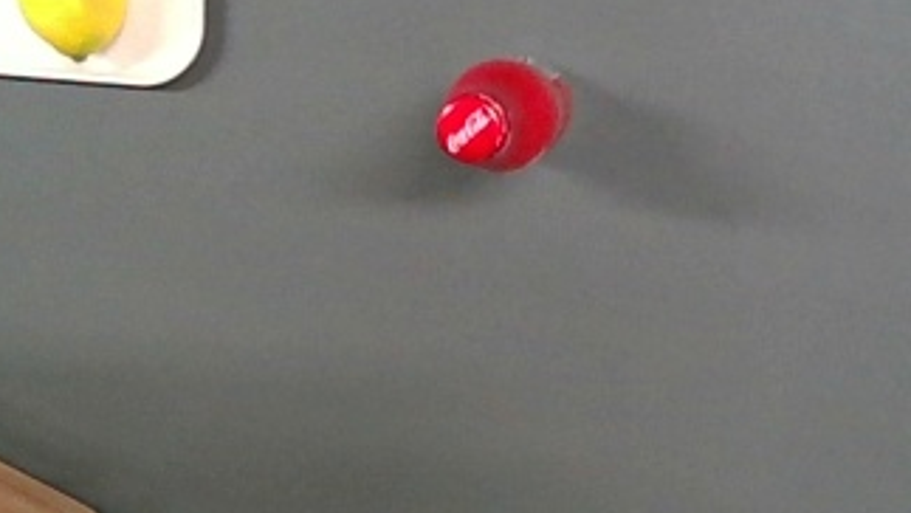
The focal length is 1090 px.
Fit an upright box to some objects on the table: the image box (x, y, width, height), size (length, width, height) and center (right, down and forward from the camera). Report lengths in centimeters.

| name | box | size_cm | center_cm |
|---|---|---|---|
| red bottle | [437, 59, 136, 113] | [4.3, 4.1, 17.8] | [3.0, -7.0, 50.8] |

